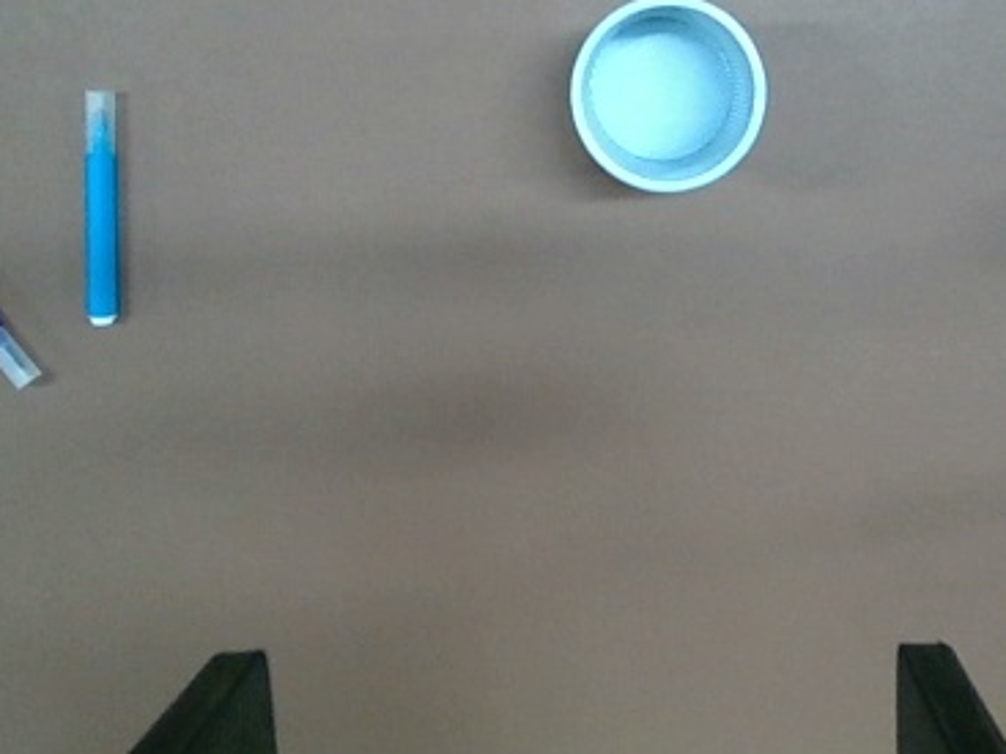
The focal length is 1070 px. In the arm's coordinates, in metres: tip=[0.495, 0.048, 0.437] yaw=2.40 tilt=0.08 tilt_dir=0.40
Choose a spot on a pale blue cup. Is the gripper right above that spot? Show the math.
Pale blue cup: pixel (670, 97)
Going straight down, the gripper lands at: (653, 239)
Error right in the image ≈ 0.011 m
Error up in the image ≈ 0.079 m
Image right, in the arm's axes = (cos(yaw), sin(yaw)) = (cos(2.40), sin(2.40)) = (-0.737, 0.675)
Image up, in the arm's axes = (-sin(yaw), cos(yaw)) = (-0.675, -0.737)
Move = error right · image right + error up · image up = 0.011 · (-0.737, 0.675) + 0.079 · (-0.675, -0.737) = (-0.061, -0.051) m
New position = tip + move = (0.495, 0.048) + (-0.061, -0.051) = (0.434, -0.003) m
Length of the move = √((-0.061)² + (-0.051)²) = 0.080 m
Lined up (within 0.02 m)? 0.080 ≥ 0.02, so no
